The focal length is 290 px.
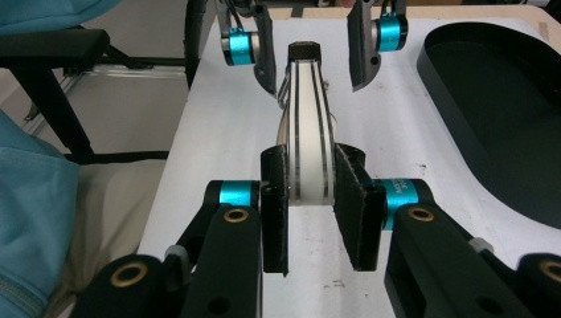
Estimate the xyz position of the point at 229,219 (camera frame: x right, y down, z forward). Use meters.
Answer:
(-0.012, 0.014, 0.068)

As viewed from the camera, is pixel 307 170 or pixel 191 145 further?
pixel 191 145

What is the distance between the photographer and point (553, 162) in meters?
0.283

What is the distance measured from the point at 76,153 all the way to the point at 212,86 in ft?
1.463

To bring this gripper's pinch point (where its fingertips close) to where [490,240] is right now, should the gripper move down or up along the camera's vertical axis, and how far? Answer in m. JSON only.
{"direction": "down", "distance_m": 0.059}

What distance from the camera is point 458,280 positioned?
1.95 inches

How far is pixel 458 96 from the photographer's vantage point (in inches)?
13.61

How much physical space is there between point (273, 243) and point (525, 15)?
663mm

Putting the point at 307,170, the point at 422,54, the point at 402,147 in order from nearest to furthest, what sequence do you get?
the point at 307,170
the point at 402,147
the point at 422,54

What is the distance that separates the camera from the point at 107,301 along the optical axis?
4.8 centimetres

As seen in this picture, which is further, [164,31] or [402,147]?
[164,31]

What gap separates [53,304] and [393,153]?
1.430 ft

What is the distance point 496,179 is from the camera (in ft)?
0.828

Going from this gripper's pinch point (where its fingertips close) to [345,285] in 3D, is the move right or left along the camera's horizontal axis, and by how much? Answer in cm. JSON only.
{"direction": "right", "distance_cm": 4.1}

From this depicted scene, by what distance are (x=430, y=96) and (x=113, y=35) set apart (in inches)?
75.42

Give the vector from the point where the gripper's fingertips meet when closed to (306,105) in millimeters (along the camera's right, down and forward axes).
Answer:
(1, -29, -1)

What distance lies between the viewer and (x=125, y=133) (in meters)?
1.181

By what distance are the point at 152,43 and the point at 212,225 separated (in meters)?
1.851

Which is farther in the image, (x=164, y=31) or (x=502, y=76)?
(x=164, y=31)

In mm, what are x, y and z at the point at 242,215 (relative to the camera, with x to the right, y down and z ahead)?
(-9, 14, 70)

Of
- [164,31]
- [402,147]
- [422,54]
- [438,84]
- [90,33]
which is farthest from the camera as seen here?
[164,31]

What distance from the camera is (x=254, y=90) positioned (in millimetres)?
363

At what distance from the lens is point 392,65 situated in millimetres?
390

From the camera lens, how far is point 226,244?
60 mm

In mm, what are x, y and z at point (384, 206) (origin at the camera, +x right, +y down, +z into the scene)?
(27, 12, 73)

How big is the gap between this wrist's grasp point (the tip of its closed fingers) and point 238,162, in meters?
0.188
